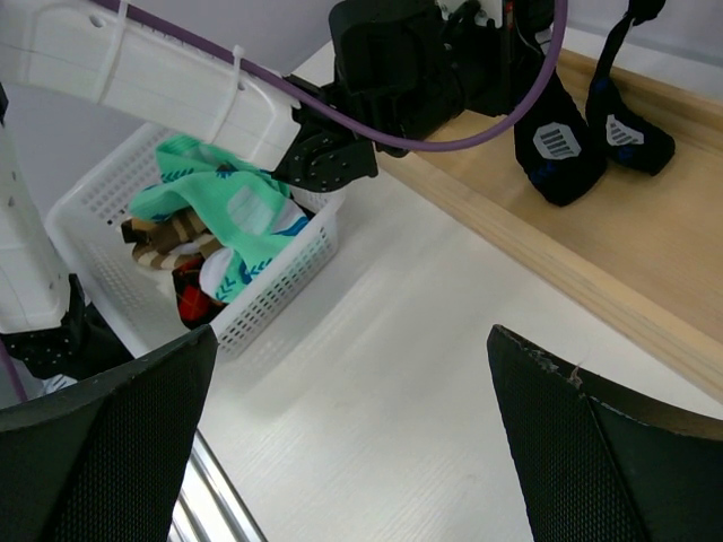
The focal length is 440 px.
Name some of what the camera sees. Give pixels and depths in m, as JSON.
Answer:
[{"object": "white tabletop", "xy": [373, 373], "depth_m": 0.440}]

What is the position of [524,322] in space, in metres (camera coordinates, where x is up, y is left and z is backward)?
(-0.046, -0.156, -0.423)

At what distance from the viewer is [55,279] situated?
39.6 cm

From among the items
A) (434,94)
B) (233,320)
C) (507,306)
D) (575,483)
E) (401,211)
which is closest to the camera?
(575,483)

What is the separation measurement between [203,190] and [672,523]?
49.1cm

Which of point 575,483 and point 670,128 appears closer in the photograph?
point 575,483

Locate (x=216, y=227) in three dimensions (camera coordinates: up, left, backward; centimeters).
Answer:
(5.2, 15.9, -48.4)

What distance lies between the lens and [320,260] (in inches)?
19.59

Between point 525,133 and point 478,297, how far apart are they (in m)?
0.177

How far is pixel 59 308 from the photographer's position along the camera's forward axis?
1.327 ft

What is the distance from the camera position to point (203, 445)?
17.84 inches

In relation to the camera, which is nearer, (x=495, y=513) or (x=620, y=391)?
(x=620, y=391)

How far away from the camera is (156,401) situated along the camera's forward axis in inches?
4.10

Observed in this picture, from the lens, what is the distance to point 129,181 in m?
0.600

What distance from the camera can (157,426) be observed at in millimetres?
105

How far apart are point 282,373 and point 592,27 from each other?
622mm

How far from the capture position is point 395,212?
533mm

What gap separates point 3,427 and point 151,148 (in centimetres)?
61.5
